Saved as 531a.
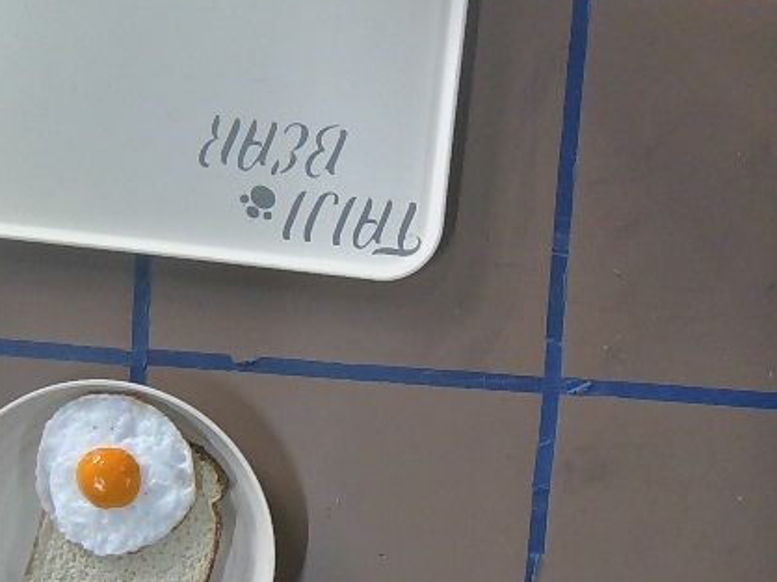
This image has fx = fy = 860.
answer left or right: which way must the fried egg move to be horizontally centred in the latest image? Right
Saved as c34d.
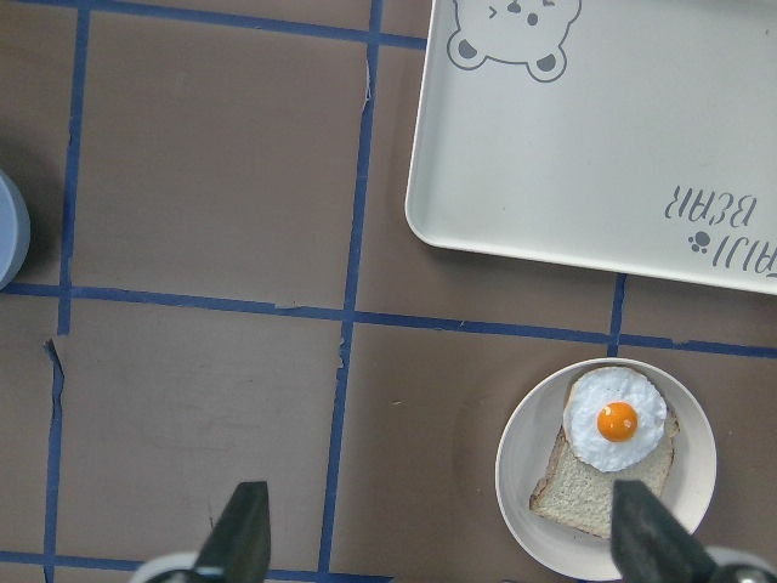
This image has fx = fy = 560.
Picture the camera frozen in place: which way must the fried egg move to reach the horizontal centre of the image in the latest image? Left
